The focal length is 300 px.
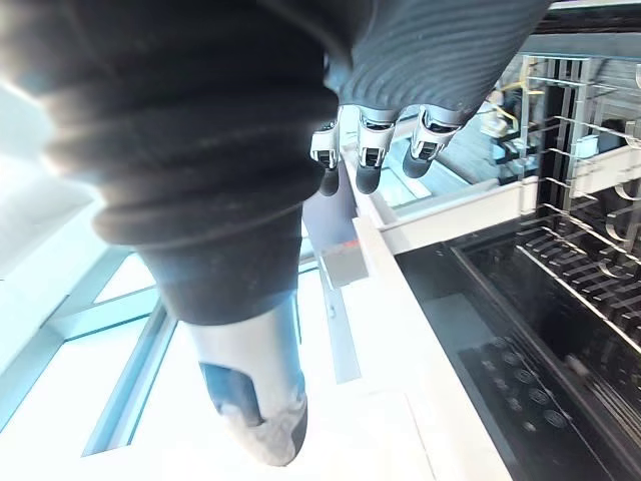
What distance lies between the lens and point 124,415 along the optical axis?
4.692 ft

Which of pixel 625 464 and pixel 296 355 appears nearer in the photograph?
pixel 296 355

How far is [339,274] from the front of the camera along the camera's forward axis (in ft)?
3.117

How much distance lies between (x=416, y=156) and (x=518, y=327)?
370 mm

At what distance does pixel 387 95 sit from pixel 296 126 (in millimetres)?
45

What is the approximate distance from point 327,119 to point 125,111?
0.037 m

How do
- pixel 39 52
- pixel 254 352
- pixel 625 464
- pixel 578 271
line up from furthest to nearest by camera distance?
pixel 578 271, pixel 625 464, pixel 254 352, pixel 39 52

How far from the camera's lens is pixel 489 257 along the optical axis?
53.4 cm

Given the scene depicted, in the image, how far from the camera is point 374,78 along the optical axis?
3.24 inches

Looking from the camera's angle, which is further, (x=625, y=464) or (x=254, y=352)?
(x=625, y=464)

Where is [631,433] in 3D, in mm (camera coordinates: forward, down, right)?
(288, 178, 314)

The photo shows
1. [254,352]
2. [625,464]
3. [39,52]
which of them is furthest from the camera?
[625,464]

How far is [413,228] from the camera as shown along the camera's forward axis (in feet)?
2.185

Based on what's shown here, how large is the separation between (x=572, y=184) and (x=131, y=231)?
2.079ft

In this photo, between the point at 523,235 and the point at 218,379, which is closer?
the point at 218,379

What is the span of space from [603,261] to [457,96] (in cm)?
53.0

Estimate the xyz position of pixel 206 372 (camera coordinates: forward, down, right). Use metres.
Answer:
(0.065, 0.025, -0.023)

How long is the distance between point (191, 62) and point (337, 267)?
2.982 ft

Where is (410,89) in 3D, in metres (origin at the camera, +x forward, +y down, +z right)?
(0.088, -0.047, 0.028)

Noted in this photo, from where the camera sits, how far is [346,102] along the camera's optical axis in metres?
0.091

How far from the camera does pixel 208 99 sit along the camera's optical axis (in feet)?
0.156

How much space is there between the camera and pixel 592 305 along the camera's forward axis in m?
0.411

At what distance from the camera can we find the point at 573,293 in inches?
17.12
